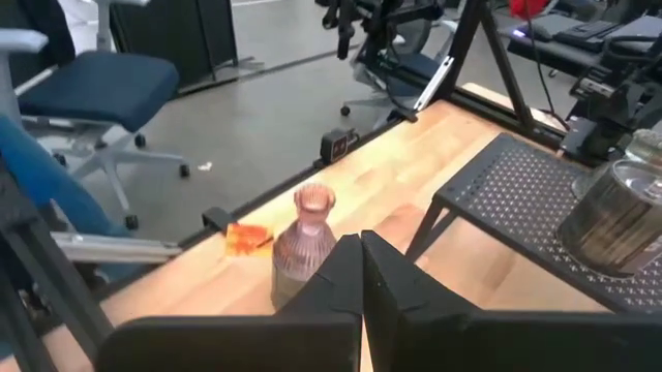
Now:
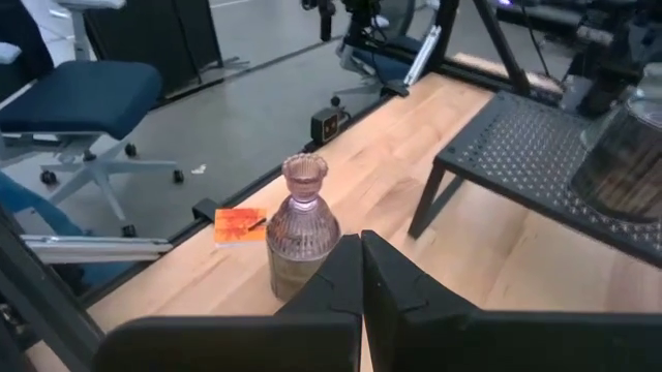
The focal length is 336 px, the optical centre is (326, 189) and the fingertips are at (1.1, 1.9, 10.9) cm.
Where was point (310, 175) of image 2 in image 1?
[319, 206]
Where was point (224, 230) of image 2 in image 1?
[234, 245]
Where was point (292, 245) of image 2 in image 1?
[296, 264]
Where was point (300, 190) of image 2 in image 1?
[309, 218]
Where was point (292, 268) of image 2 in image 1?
[294, 285]
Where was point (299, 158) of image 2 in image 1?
[310, 188]
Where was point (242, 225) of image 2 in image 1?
[251, 242]
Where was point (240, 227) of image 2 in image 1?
[249, 244]
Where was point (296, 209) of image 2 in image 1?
[303, 233]
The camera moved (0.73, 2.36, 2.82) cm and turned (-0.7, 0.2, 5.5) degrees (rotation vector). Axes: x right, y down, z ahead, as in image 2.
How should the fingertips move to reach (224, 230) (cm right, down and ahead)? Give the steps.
Same point in image 1: (234, 245)
Lens distortion: small
Corrected for the turn = (234, 245) rotated by (0.7, -0.2, -5.5) degrees = (239, 249)
Disparity in y = 249 - 230 = 19 px
Pixels from centre = 249 - 189 = 60 px
Depth = (focal length * move down - pixels from centre * move ahead) / disparity = (336 * 2.36 - 60 * 2.82) / 19 = (792.96 - 169.2) / 19 = 623.76 / 19 = 32.8 cm
Right of the camera = (x - centre x) * depth / focal length = (224 - 326) * 32.8 / 336 = -10.0 cm
Down from the camera = (y - centre y) * depth / focal length = (230 - 189) * 32.8 / 336 = 4.0 cm
From the fingertips = (right, down, depth) - fingertips = (-10.0, 4.0, 32.8) - (1.1, 1.9, 10.9) = (-11.1, 2.1, 21.9) cm
Is that point where the fingertips would close? no
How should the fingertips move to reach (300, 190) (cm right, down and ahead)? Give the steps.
Same point in image 1: (309, 218)
Lens distortion: small
Corrected for the turn = (309, 218) rotated by (0.7, -0.2, -5.5) degrees = (311, 215)
Disparity in y = 215 - 190 = 25 px
Pixels from centre = 215 - 189 = 26 px
Depth = (focal length * move down - pixels from centre * move ahead) / disparity = (336 * 2.36 - 26 * 2.82) / 25 = (792.96 - 73.32) / 25 = 719.64 / 25 = 28.8 cm
Right of the camera = (x - centre x) * depth / focal length = (300 - 326) * 28.8 / 336 = -2.2 cm
Down from the camera = (y - centre y) * depth / focal length = (190 - 189) * 28.8 / 336 = 0.1 cm
From the fingertips = (right, down, depth) - fingertips = (-2.2, 0.1, 28.8) - (1.1, 1.9, 10.9) = (-3.3, -1.8, 17.9) cm
Is that point where the fingertips would close? no
